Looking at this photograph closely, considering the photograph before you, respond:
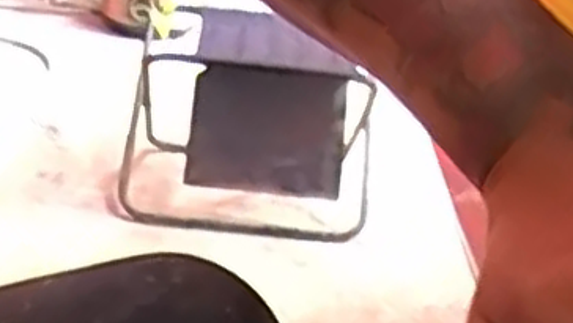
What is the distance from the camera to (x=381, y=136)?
1543 millimetres

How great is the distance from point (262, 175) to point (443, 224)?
28.2cm

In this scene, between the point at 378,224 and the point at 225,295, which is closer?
the point at 225,295

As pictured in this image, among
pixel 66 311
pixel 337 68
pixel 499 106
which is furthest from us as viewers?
pixel 337 68

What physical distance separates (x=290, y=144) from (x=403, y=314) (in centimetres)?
31.0

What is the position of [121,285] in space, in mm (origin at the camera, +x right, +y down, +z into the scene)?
(-83, 63, 501)

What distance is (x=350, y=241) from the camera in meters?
1.525

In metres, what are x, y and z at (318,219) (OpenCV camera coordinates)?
(0.050, 0.090, 1.545)

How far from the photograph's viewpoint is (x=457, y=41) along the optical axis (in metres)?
0.317

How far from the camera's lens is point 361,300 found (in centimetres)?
140.2

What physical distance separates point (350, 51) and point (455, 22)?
0.044 meters

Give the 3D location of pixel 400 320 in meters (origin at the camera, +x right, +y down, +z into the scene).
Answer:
(0.154, 0.214, 1.354)

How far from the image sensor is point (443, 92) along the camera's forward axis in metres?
0.320

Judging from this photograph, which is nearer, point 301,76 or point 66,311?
point 66,311

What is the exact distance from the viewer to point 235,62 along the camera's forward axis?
1463mm

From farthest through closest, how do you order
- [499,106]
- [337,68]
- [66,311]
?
1. [337,68]
2. [66,311]
3. [499,106]

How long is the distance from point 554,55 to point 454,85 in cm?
3.2

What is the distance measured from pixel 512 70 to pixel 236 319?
0.798 ft

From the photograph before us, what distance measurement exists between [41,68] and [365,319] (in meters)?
1.012

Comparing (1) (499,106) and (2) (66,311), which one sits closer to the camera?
(1) (499,106)

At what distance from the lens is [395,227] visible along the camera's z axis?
1.503 metres

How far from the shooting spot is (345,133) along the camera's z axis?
4.966 feet

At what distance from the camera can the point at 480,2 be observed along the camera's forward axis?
31.9 centimetres
